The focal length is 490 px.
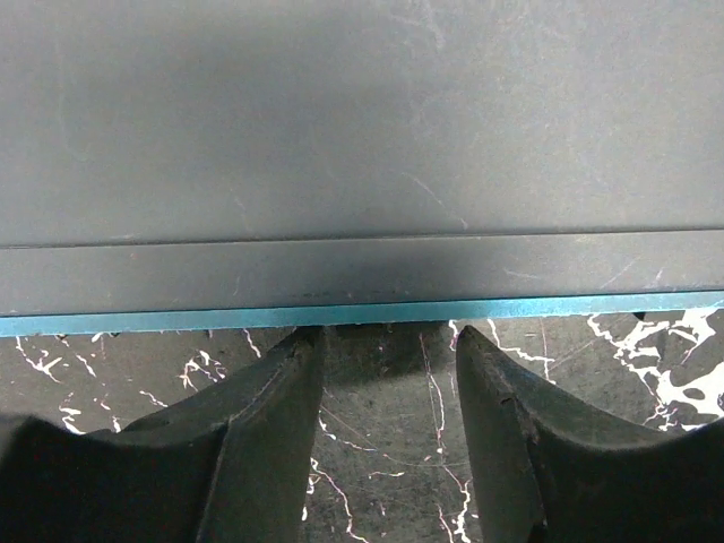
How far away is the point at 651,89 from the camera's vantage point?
0.314 feet

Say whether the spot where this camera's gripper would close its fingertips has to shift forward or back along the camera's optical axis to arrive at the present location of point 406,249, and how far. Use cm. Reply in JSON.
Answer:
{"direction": "back", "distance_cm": 4.3}

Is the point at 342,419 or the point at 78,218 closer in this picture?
the point at 78,218

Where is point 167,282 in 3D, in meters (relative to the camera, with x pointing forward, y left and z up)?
(0.108, 0.042, -0.002)

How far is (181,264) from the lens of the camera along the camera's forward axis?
10.7 cm

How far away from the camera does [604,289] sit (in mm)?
110

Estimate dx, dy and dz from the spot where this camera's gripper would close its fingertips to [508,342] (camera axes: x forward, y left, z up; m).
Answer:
(0.015, -0.042, -0.005)

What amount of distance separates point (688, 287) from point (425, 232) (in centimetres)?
6.5

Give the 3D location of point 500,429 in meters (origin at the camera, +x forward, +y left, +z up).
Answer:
(0.087, -0.025, -0.029)

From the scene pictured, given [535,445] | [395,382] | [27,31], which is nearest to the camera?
[535,445]

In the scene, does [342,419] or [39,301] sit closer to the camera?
[39,301]

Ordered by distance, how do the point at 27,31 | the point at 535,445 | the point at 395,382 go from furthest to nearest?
the point at 395,382
the point at 27,31
the point at 535,445

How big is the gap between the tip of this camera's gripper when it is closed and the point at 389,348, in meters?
0.017

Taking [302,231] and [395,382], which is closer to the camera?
[302,231]

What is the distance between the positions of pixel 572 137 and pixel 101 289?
105mm

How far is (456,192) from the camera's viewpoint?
102 mm

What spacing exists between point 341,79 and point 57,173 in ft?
0.195

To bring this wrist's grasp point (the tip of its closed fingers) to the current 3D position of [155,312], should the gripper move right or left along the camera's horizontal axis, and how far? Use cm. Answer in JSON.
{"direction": "left", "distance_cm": 5.4}

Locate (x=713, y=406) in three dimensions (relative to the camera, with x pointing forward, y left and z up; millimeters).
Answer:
(174, -133, -51)

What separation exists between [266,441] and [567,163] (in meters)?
0.081

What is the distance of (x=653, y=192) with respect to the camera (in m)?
0.103

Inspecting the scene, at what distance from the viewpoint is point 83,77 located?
0.312 feet

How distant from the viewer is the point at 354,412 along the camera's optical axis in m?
0.173

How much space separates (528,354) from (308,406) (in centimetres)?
8.3

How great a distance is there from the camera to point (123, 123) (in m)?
0.098

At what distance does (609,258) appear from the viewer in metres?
0.108

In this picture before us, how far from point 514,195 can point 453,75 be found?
0.028 meters
